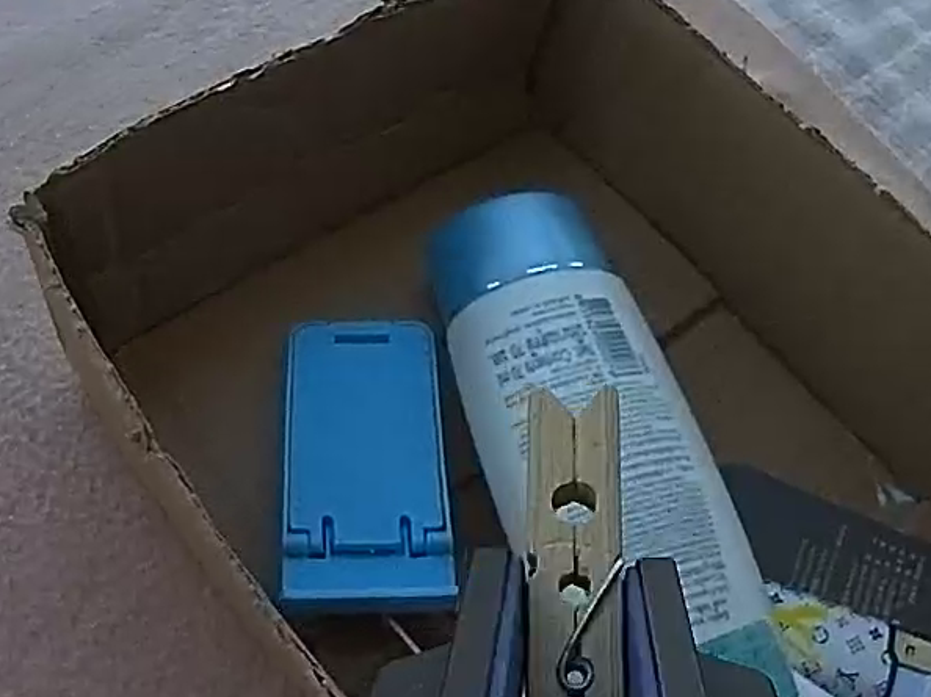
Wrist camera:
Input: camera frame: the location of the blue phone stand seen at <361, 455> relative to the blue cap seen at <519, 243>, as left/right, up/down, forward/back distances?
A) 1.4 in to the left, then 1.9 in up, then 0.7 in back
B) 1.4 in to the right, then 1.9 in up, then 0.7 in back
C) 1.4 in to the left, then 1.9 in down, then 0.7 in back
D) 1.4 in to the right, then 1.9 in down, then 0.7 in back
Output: C
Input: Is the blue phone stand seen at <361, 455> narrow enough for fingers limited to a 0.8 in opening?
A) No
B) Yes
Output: A
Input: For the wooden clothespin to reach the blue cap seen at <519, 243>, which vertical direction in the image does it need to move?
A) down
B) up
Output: B
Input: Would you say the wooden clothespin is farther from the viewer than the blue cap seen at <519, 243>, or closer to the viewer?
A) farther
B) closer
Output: B
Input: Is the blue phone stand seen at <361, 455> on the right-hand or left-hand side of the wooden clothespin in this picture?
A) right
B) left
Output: B
